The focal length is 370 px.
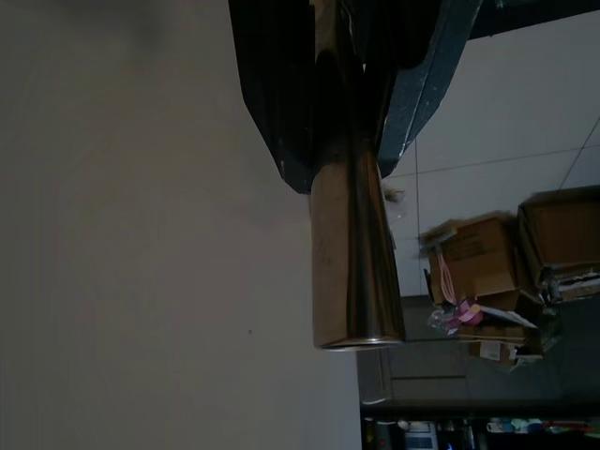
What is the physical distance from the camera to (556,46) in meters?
0.827

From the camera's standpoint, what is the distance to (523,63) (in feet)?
2.784

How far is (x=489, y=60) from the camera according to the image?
843 millimetres
